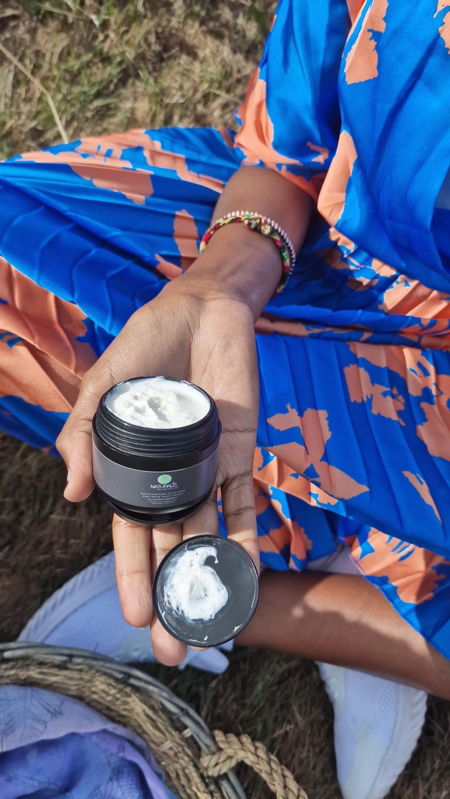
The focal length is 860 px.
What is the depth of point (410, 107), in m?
0.577
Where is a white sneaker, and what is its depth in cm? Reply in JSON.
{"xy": [102, 622], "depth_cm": 77.9}
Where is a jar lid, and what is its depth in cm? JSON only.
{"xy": [205, 590], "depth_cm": 52.3}
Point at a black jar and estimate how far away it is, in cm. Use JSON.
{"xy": [154, 463], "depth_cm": 47.7}
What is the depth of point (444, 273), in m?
0.609
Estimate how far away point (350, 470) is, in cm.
60.3
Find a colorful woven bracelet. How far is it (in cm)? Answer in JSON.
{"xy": [263, 229], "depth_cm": 63.6}
